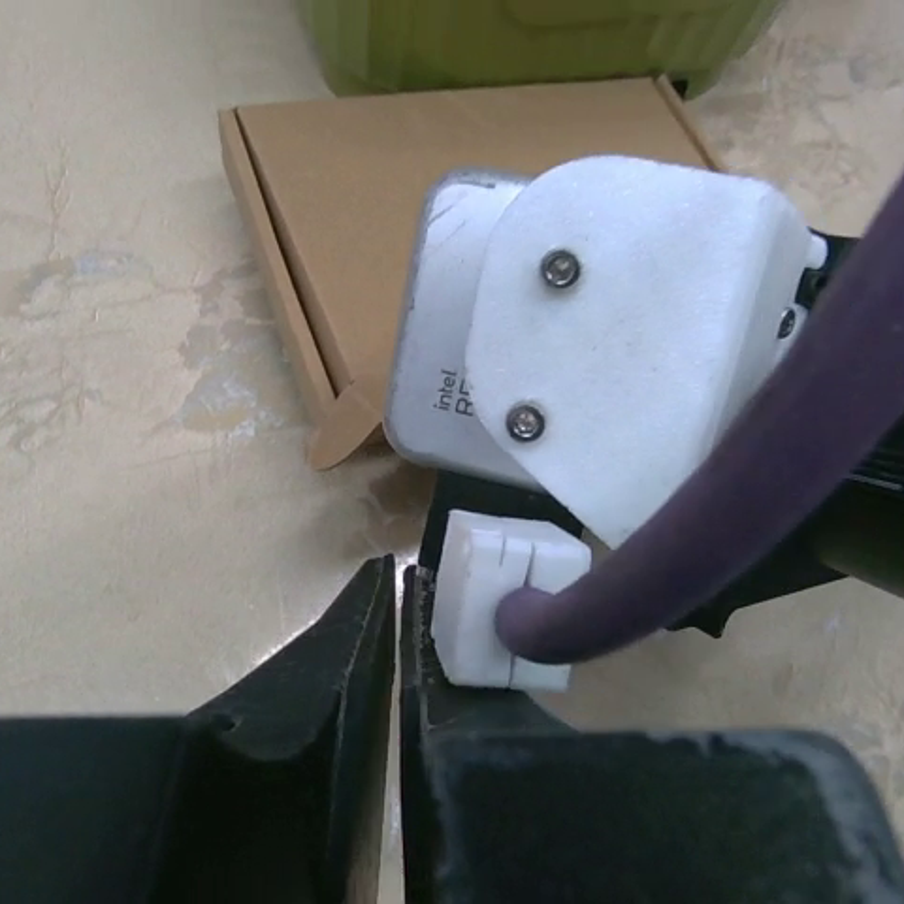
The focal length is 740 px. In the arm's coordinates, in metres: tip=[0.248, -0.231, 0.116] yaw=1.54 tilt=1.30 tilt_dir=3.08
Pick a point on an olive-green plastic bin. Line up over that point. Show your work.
Olive-green plastic bin: pixel (379, 46)
Spot straight below the gripper: (374, 670)
Gap right in the image ≈ -0.009 m
Gap up in the image ≈ 0.235 m
Image right, in the arm's axes = (cos(yaw), sin(yaw)) = (cos(1.54), sin(1.54)) = (0.031, 1.000)
Image up, in the arm's axes = (-sin(yaw), cos(yaw)) = (-1.000, 0.031)
Move = gap right × image right + gap up × image up = -0.009 × (0.031, 1.000) + 0.235 × (-1.000, 0.031) = (-0.235, -0.002) m
New position = tip + move = (0.248, -0.231) + (-0.235, -0.002) = (0.013, -0.233) m
Distance to move = √((-0.235)² + (-0.002)²) = 0.235 m
Already lined up (within 0.02 m)? 0.235 ≥ 0.02, so no
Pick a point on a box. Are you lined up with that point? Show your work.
Box: pixel (334, 177)
Spot straight below the gripper: (374, 670)
Gap right in the image ≈ -0.023 m
Gap up in the image ≈ 0.162 m
Image right, in the arm's axes = (cos(yaw), sin(yaw)) = (cos(1.54), sin(1.54)) = (0.031, 1.000)
Image up, in the arm's axes = (-sin(yaw), cos(yaw)) = (-1.000, 0.031)
Move = gap right × image right + gap up × image up = -0.023 × (0.031, 1.000) + 0.162 × (-1.000, 0.031) = (-0.163, -0.018) m
New position = tip + move = (0.248, -0.231) + (-0.163, -0.018) = (0.085, -0.249) m
Distance to move = √((-0.163)² + (-0.018)²) = 0.164 m
Lined up (within 0.02 m)? 0.164 ≥ 0.02, so no
